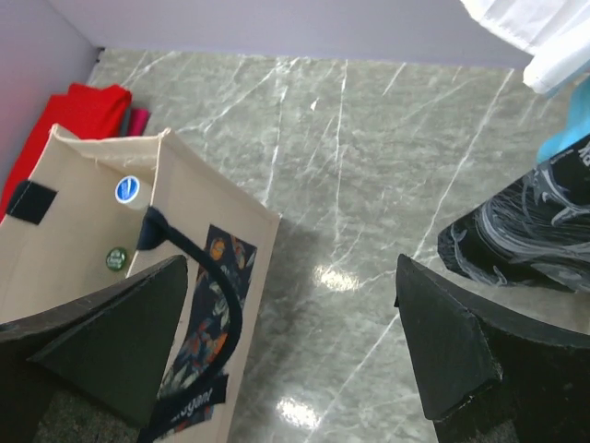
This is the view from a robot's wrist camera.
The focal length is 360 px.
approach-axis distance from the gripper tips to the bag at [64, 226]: 14.9 centimetres.
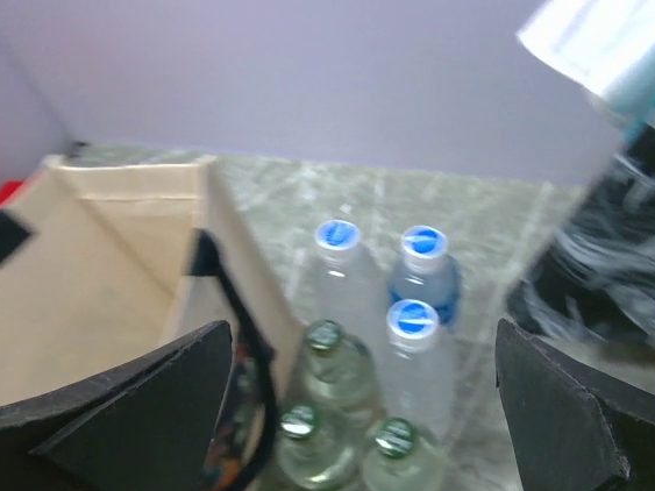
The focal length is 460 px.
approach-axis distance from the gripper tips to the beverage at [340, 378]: 9.2 centimetres.
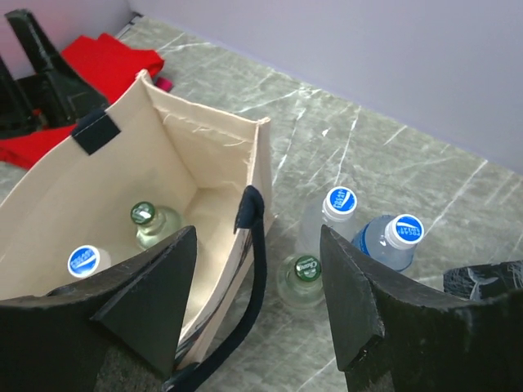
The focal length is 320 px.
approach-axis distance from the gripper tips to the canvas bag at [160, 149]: 20.6 centimetres.
